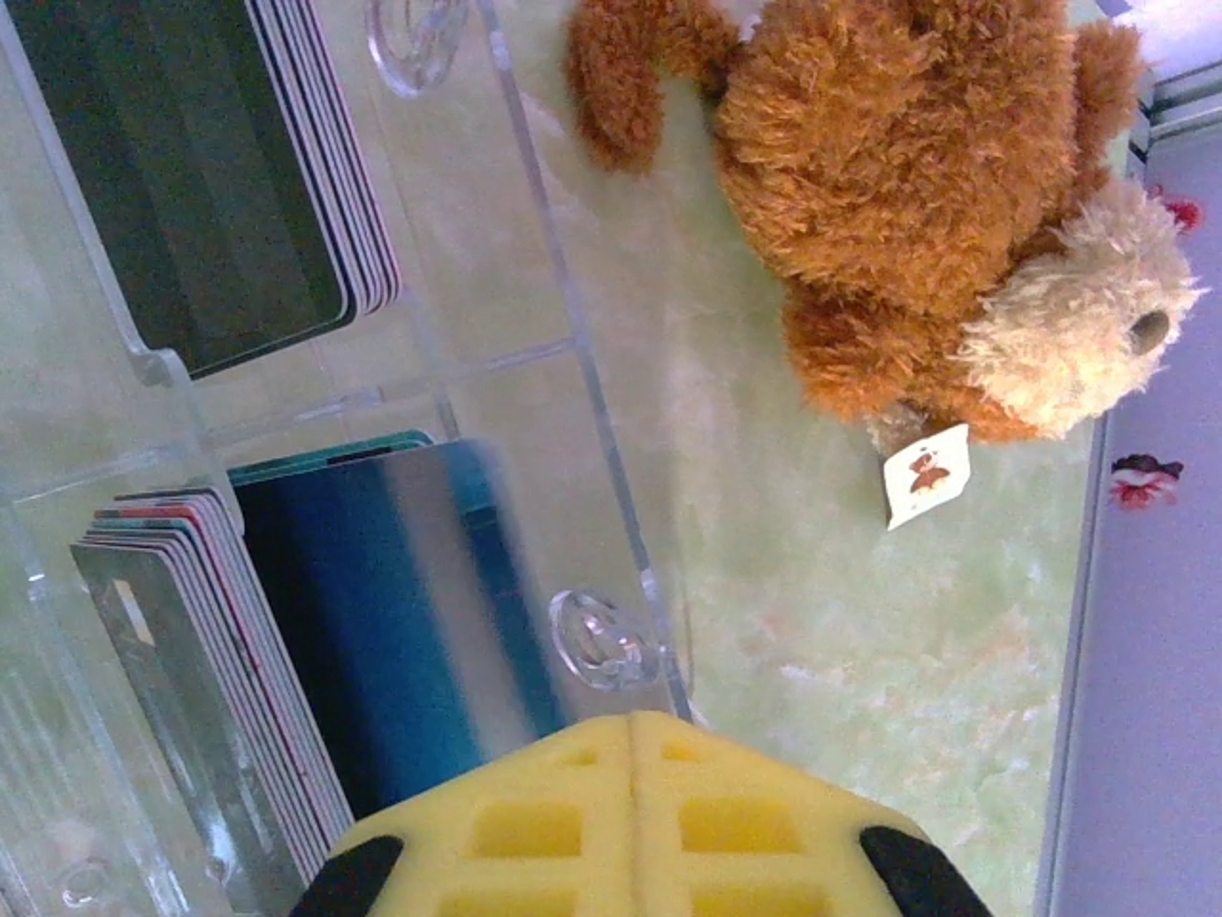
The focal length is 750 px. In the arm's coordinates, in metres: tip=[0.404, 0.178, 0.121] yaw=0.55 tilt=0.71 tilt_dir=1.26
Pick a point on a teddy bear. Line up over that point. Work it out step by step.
Teddy bear: at (909, 148)
Going straight down, the gripper lands at: (388, 612)
Gap right in the picture ~ 0.112 m
Gap up in the picture ~ 0.113 m
Picture right, in the arm's axes = (cos(yaw), sin(yaw)) = (cos(0.55), sin(0.55)) = (0.853, 0.523)
Picture up, in the arm's axes = (-sin(yaw), cos(yaw)) = (-0.523, 0.853)
Move = gap right * picture right + gap up * picture up = 0.112 * (0.853, 0.523) + 0.113 * (-0.523, 0.853) = (0.036, 0.155) m
Goal = tip + move = (0.404, 0.178) + (0.036, 0.155) = (0.440, 0.333) m
Distance to move = sqrt(0.036**2 + 0.155**2) = 0.159 m
Already lined up (within 0.02 m)? 0.159 >= 0.02, so no
